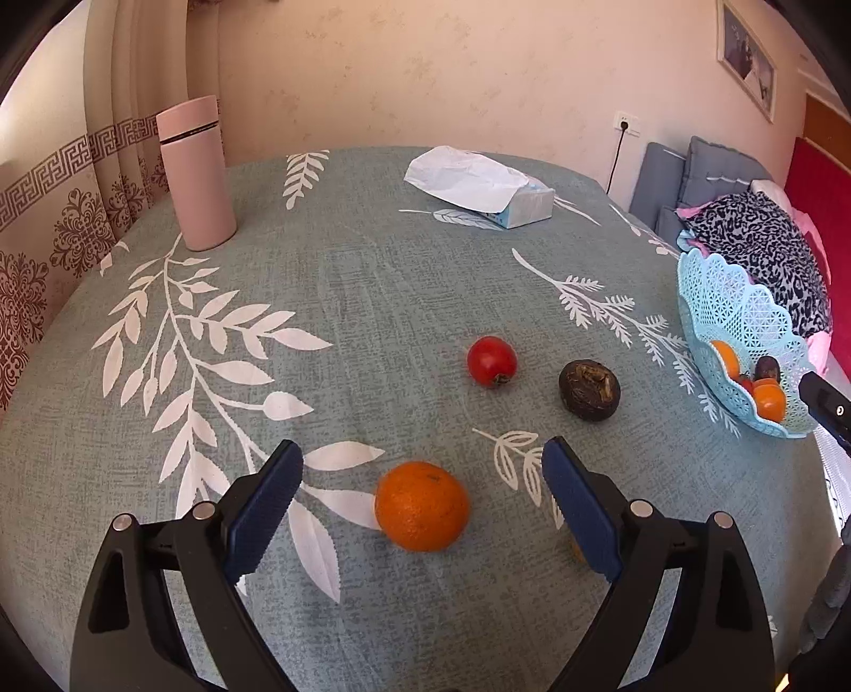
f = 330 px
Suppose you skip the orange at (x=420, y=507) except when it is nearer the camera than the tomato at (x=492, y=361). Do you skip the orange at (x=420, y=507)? no
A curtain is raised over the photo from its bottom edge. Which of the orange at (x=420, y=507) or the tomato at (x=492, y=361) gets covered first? the orange
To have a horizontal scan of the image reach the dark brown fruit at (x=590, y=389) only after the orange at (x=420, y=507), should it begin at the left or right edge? left
